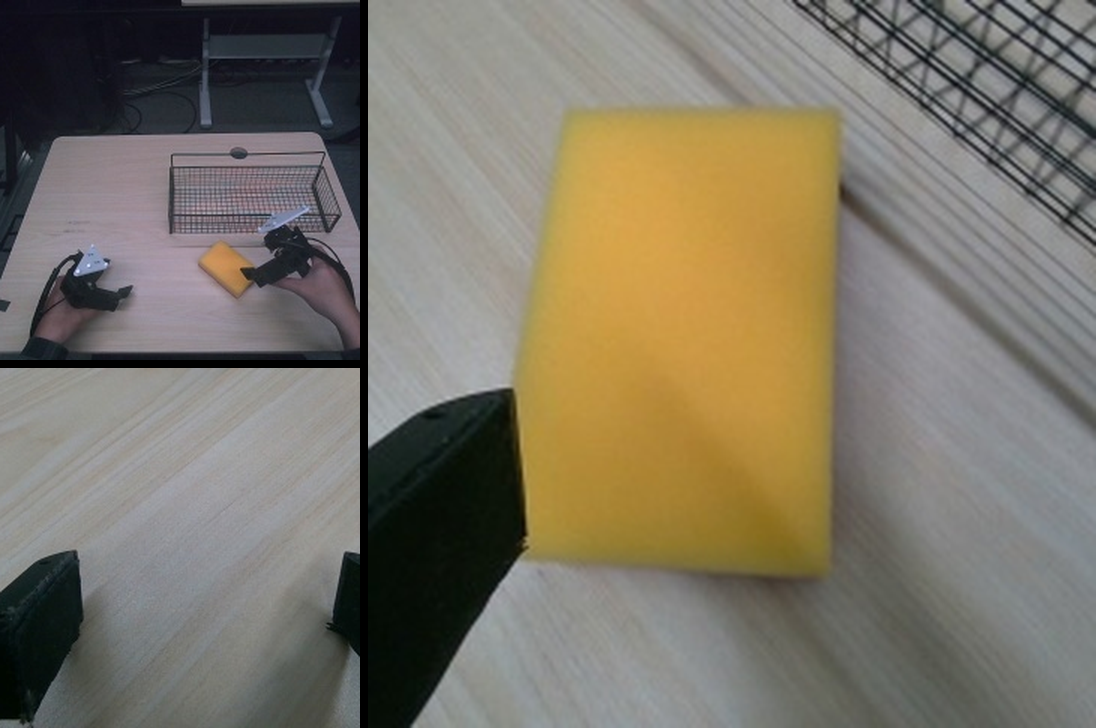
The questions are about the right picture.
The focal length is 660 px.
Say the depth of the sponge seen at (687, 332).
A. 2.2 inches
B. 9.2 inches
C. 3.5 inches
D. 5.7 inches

D

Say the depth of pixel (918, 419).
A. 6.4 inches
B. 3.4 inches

A

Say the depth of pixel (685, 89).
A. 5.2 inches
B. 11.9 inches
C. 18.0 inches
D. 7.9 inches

D

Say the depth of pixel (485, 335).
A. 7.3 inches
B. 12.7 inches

A

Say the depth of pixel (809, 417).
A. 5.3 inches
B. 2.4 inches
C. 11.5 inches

A

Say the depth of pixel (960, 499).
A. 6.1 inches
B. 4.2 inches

A

